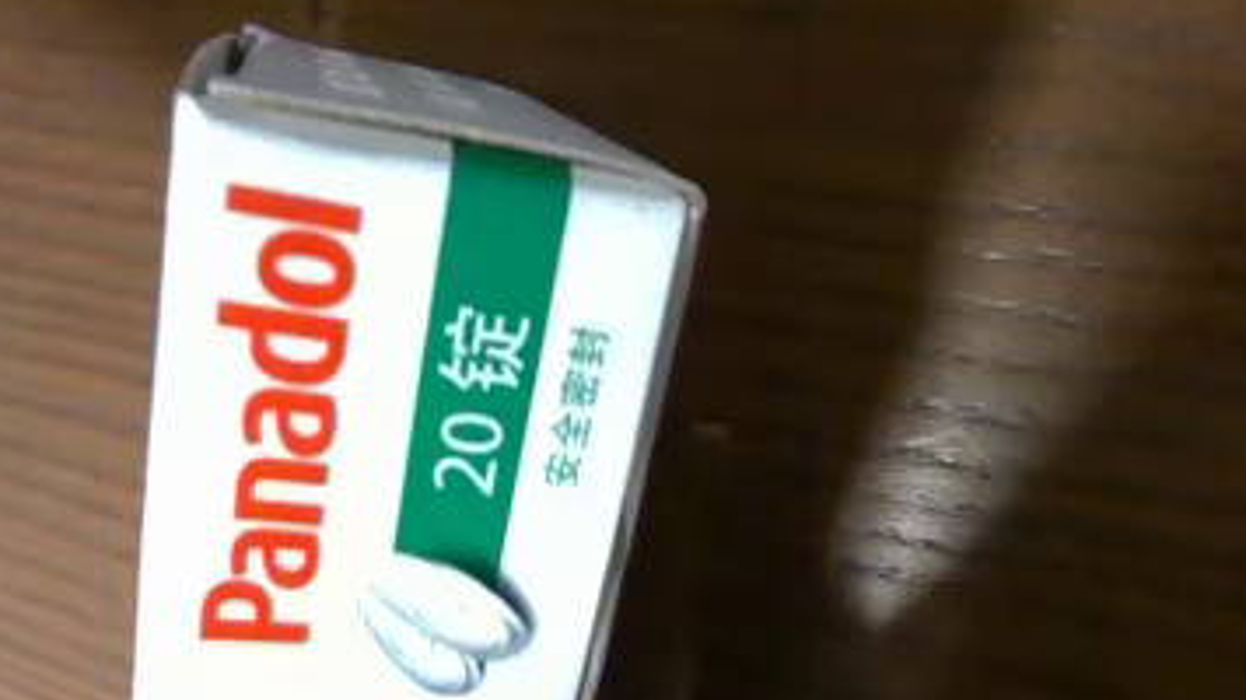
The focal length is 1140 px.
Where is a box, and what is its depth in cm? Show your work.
Location: (428, 246)
Edge pixels: (136, 588), (607, 627)
Apparent size = √((607 - 136)² + (627 - 588)²) = 473 px
True size ≈ 2.8 cm
Depth = focal length · true size / apparent size = 1140 · 2.8 / 473 = 6.7 cm
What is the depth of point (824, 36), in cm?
8.5
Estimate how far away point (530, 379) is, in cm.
6.7
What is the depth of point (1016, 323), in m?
0.084
